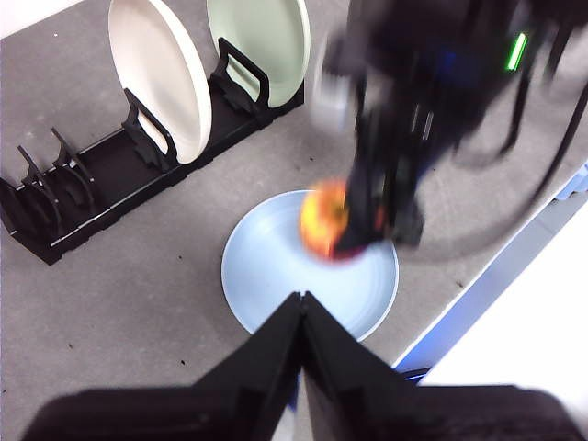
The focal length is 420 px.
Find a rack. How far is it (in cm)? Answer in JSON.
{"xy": [62, 204], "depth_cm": 51.8}
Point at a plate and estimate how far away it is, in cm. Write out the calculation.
Location: (268, 265)
Edge pixels: (223, 257), (397, 269)
Apparent span = √((397 − 223)² + (269 − 257)²) = 174 px
Physical span ≈ 20.0 cm
Distance = focal length × physical span ÷ apparent span = 420 × 20.0 ÷ 174 = 48.3 cm
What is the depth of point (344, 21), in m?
0.706
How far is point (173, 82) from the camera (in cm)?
50.7
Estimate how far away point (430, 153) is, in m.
0.294
